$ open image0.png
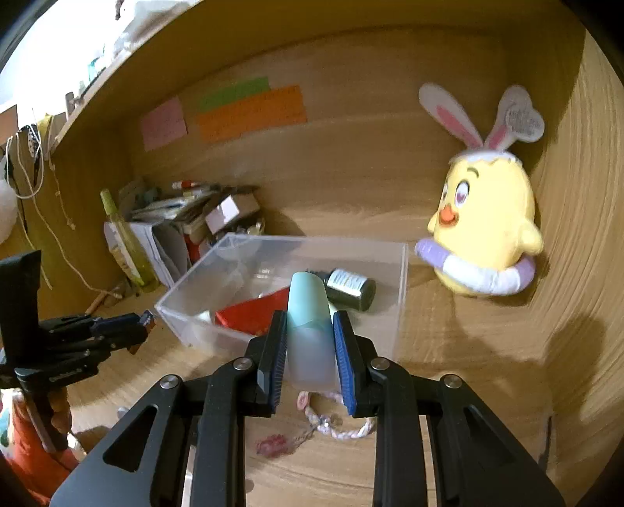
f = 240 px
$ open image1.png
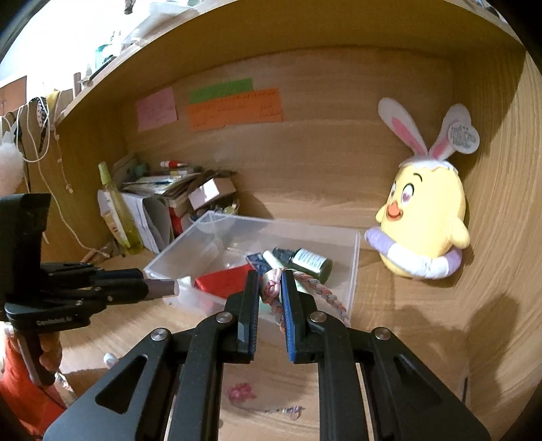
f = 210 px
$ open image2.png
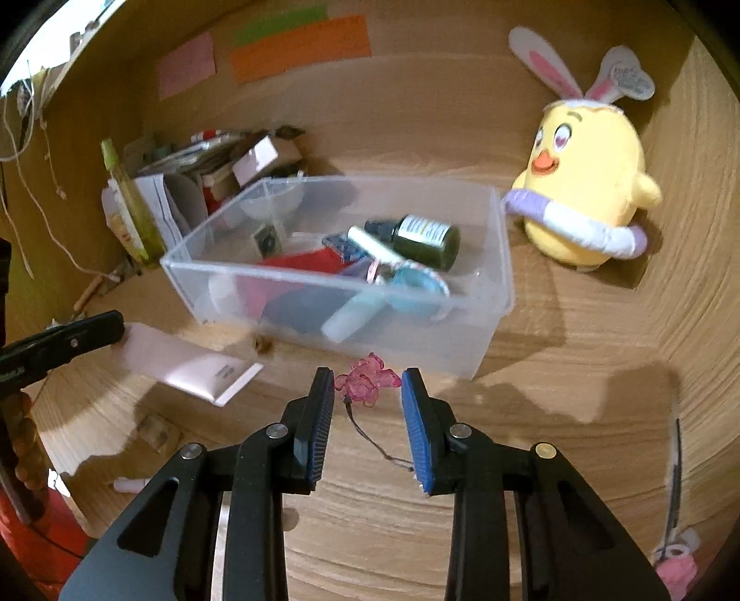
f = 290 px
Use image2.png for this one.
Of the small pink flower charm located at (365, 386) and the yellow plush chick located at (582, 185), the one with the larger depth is the yellow plush chick.
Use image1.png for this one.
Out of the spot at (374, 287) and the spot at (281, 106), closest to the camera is the spot at (374, 287).
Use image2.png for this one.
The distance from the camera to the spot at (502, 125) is 27.2cm.
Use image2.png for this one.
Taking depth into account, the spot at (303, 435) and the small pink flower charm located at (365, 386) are 5.7cm apart.
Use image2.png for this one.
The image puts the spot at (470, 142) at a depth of 30.2cm.
